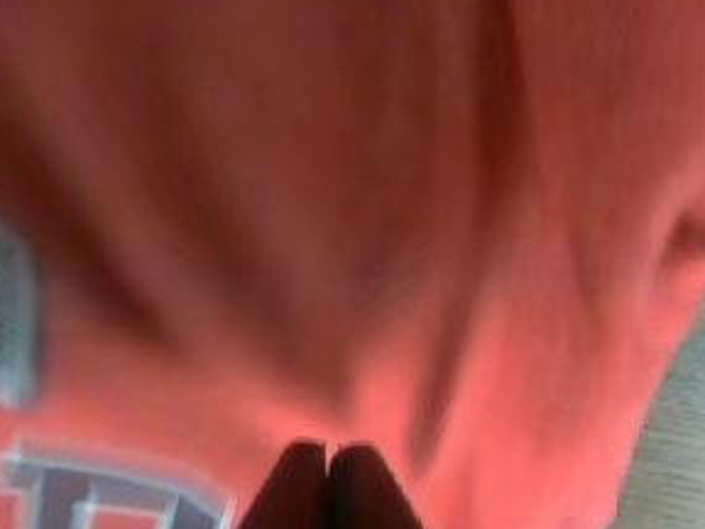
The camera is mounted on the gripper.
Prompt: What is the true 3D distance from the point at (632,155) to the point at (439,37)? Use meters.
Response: 0.035 m

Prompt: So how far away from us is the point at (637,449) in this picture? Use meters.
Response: 0.151 m

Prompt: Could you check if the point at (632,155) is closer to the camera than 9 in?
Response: Yes

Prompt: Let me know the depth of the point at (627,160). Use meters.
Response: 0.123 m

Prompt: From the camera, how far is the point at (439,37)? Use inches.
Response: 4.9 in

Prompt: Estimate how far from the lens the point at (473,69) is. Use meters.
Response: 0.125 m

